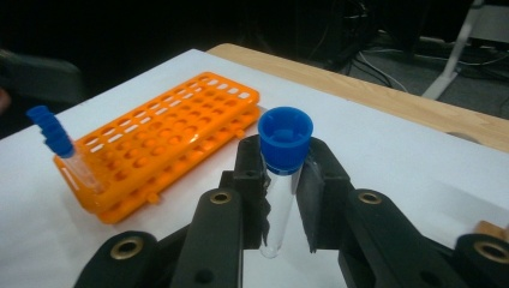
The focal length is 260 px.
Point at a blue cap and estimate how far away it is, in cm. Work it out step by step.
Position in the image: (285, 124)
Edges: (285, 107), (285, 173)
Apparent size = 173 - 107 = 66 px
Actual size ≈ 1.8 cm
Depth = focal length * actual size / apparent size = 260 * 1.8 / 66 = 7.1 cm
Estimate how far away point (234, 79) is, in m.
0.486
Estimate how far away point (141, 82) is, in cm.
52.4
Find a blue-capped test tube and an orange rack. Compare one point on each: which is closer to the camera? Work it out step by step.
Blue-capped test tube: at (59, 142), depth ≈ 21.1 cm
Orange rack: at (147, 147), depth ≈ 31.1 cm
Comparison: 21.1 < 31.1
Closer: blue-capped test tube
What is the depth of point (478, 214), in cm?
24.3
